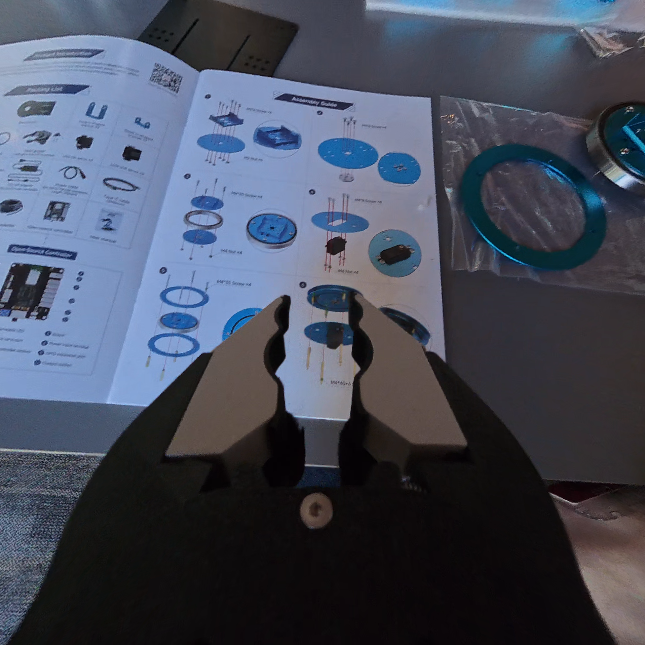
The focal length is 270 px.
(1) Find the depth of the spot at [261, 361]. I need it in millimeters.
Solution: 89 mm
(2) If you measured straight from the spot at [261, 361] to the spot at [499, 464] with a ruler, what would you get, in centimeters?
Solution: 6.9 cm
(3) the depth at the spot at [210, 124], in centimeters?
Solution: 22.3 cm
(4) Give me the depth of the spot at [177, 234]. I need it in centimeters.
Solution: 19.4 cm
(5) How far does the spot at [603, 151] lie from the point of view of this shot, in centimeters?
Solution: 21.9 cm
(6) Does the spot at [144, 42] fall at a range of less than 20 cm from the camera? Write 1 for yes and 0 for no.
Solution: 0
